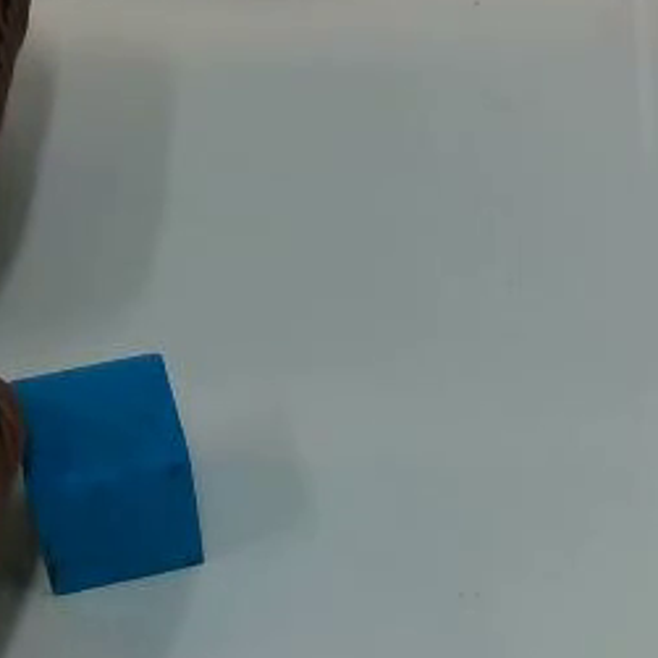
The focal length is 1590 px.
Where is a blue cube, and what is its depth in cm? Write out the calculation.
Location: (108, 470)
Edges: (84, 368), (131, 578)
Size in the image = √((131 − 84)² + (578 − 368)²) = 215 px
Real size ≈ 6.7 cm
Depth = focal length × real size ÷ size in the image = 1590 × 6.7 ÷ 215 = 49.5 cm
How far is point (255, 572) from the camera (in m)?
0.504
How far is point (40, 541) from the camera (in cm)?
48.1
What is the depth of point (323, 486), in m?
0.527
